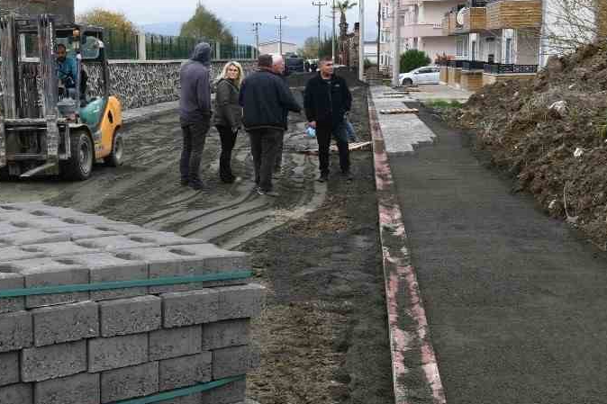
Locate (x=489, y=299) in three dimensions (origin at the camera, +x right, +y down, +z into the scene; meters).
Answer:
(1.43, 0.75, 7.79)

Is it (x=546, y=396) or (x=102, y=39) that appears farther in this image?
(x=102, y=39)

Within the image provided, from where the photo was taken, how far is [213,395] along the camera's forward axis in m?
3.48

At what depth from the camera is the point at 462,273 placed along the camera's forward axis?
863cm

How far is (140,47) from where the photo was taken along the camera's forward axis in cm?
3952

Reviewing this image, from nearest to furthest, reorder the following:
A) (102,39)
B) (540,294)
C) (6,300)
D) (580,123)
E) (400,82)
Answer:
(6,300)
(540,294)
(580,123)
(102,39)
(400,82)

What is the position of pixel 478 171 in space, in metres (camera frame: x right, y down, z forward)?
(2.67, -0.47, 15.51)

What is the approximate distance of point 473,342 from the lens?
6.68 meters

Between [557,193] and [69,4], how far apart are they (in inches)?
1799

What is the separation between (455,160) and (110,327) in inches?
562

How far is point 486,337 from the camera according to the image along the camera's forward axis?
267 inches

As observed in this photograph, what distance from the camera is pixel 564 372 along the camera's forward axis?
6.10 meters

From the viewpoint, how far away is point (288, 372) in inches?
250

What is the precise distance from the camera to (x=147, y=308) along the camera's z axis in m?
3.24

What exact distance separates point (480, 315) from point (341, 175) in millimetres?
8615

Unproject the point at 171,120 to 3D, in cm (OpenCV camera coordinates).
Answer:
(-403, -250, 2989)

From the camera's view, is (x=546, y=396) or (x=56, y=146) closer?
(x=546, y=396)

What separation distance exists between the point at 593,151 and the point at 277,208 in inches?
152

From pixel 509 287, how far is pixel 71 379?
5600mm

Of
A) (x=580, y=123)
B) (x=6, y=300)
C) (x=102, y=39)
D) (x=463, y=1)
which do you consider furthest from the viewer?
(x=463, y=1)

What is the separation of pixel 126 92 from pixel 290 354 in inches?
1189

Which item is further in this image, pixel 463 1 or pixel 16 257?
pixel 463 1

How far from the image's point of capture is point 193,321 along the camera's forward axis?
336cm
